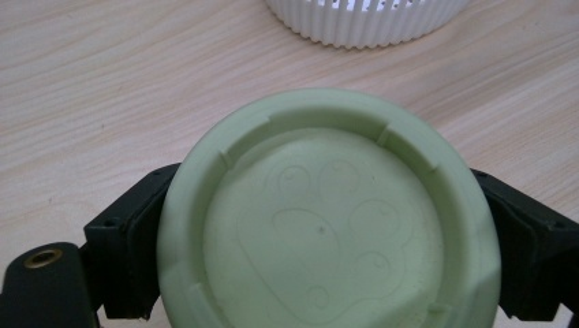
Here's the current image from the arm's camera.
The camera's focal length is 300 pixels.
### which one closer to camera, the spot at pixel (290, 137) or the spot at pixel (555, 171)? Answer in a sentence.
For the spot at pixel (290, 137) versus the spot at pixel (555, 171), closer to the camera is the spot at pixel (290, 137).

### how far away is the spot at pixel (273, 234) from the green dish at (321, 226)
Answer in a sentence.
The distance separating the green dish at (321, 226) and the spot at pixel (273, 234) is roughly 1.2 centimeters.

### Is the spot at pixel (529, 241) more distant from the camera than 10 centimeters?
no

### Which is closer to where the photo was taken from, the spot at pixel (183, 135) or the spot at pixel (273, 234)? Answer in a sentence.
Checking the spot at pixel (183, 135) against the spot at pixel (273, 234), the one with less depth is the spot at pixel (273, 234).

